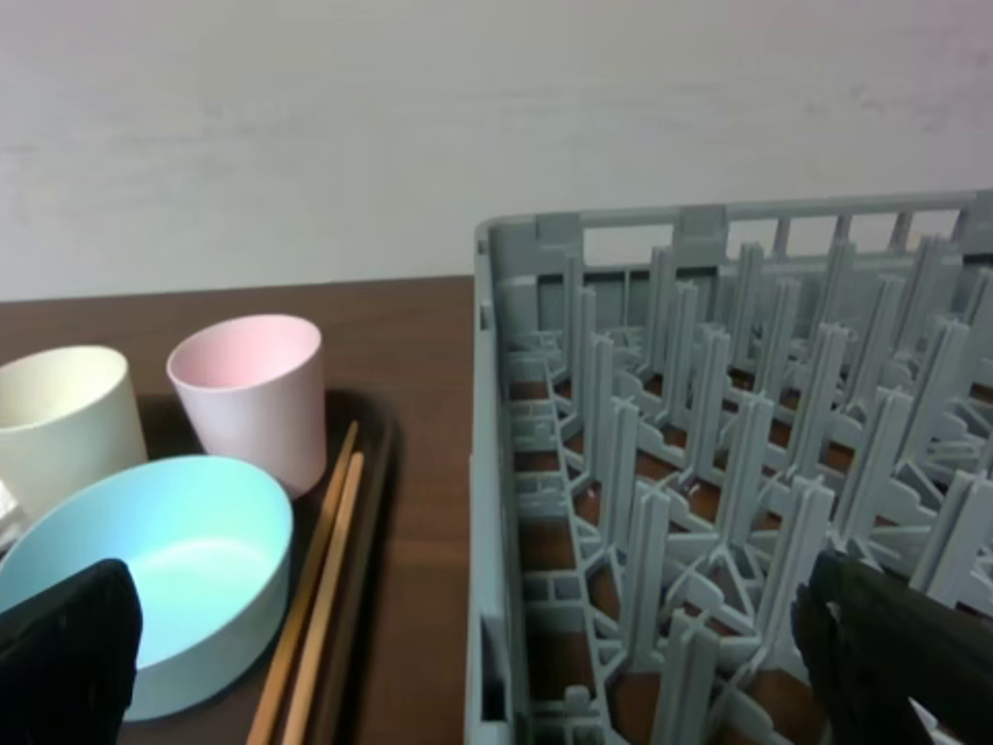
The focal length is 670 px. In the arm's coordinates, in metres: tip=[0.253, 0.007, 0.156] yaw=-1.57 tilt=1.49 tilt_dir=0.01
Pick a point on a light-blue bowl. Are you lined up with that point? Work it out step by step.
Light-blue bowl: at (189, 516)
Where the gripper would land if lowered vertically: below the image
Error right in the image ≈ -0.150 m
Error up in the image ≈ 0.189 m
Image right, in the arm's axes = (cos(yaw), sin(yaw)) = (cos(-1.57), sin(-1.57)) = (0.001, -1.000)
Image up, in the arm's axes = (-sin(yaw), cos(yaw)) = (1.000, 0.001)
Move = error right · image right + error up · image up = -0.150 · (0.001, -1.000) + 0.189 · (1.000, 0.001) = (0.189, 0.150) m
New position = tip + move = (0.253, 0.007) + (0.189, 0.150) = (0.442, 0.157) m
Length of the move = √(0.189² + 0.150²) = 0.241 m
Lined up (within 0.02 m)? 0.241 ≥ 0.02, so no
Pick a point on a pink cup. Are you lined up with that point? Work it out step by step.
Pink cup: at (245, 365)
Where the gripper would land if lowered vertically: below the image
Error right in the image ≈ -0.131 m
Error up in the image ≈ 0.262 m
Image right, in the arm's axes = (cos(yaw), sin(yaw)) = (cos(-1.57), sin(-1.57)) = (0.001, -1.000)
Image up, in the arm's axes = (-sin(yaw), cos(yaw)) = (1.000, 0.001)
Move = error right · image right + error up · image up = -0.131 · (0.001, -1.000) + 0.262 · (1.000, 0.001) = (0.262, 0.131) m
New position = tip + move = (0.253, 0.007) + (0.262, 0.131) = (0.515, 0.138) m
Length of the move = √(0.262² + 0.131²) = 0.293 m
Lined up (within 0.02 m)? 0.293 ≥ 0.02, so no
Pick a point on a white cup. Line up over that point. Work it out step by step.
White cup: at (42, 458)
Where the gripper would land if lowered vertically: below the image
Error right in the image ≈ -0.201 m
Error up in the image ≈ 0.178 m
Image right, in the arm's axes = (cos(yaw), sin(yaw)) = (cos(-1.57), sin(-1.57)) = (0.001, -1.000)
Image up, in the arm's axes = (-sin(yaw), cos(yaw)) = (1.000, 0.001)
Move = error right · image right + error up · image up = -0.201 · (0.001, -1.000) + 0.178 · (1.000, 0.001) = (0.178, 0.201) m
New position = tip + move = (0.253, 0.007) + (0.178, 0.201) = (0.431, 0.208) m
Length of the move = √(0.178² + 0.201²) = 0.268 m
Lined up already (within 0.02 m)? 0.268 ≥ 0.02, so no
